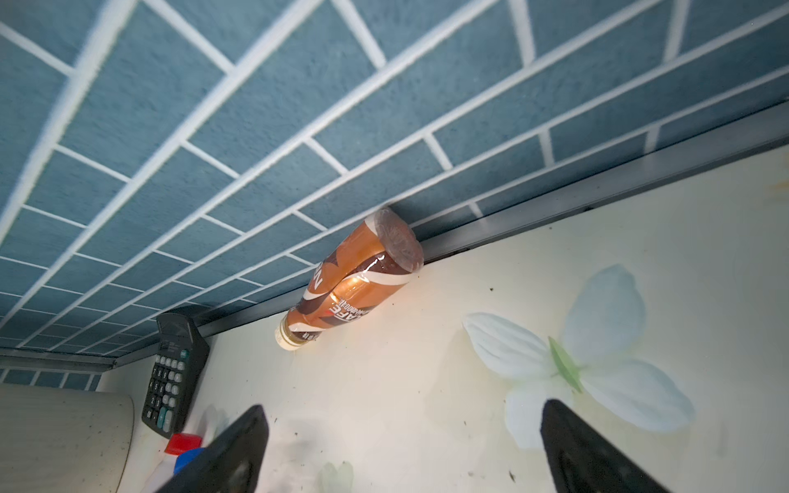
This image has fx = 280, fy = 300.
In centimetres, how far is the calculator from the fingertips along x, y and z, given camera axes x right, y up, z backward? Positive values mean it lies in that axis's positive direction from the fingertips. [-31.3, -9.6, -29.0]
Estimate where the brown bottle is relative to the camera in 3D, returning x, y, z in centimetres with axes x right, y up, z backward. [-3.5, -1.7, -21.0]
